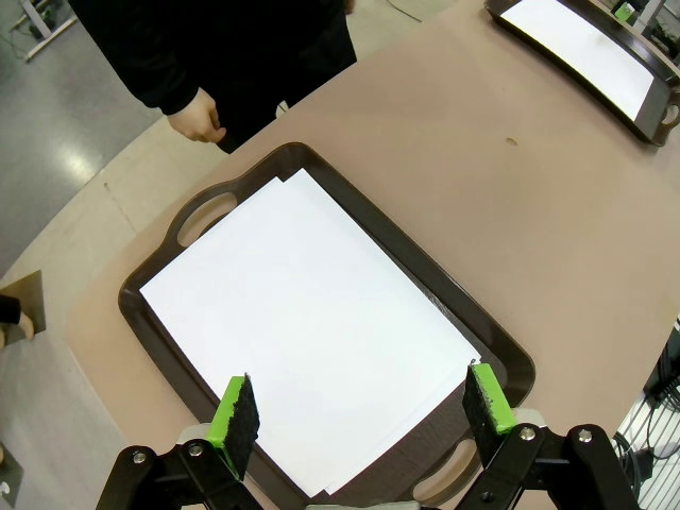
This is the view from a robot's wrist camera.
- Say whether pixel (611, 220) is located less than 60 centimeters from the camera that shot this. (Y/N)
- Y
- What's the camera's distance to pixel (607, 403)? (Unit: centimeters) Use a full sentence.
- The camera is separated from pixel (607, 403) by 37.8 centimeters.
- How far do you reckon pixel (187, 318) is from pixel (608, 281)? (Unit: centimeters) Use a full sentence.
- As the crow flies, pixel (187, 318) to pixel (608, 281) is 52.1 centimeters.
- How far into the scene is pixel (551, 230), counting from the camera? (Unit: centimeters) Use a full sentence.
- Looking through the camera, pixel (551, 230) is about 43.5 centimeters away.
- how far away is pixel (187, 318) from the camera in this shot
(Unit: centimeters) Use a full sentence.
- The range from the camera to pixel (187, 318) is 40.1 centimeters.
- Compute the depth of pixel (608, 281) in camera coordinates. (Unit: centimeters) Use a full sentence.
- Seen from the camera, pixel (608, 281) lies at a depth of 41.8 centimeters.
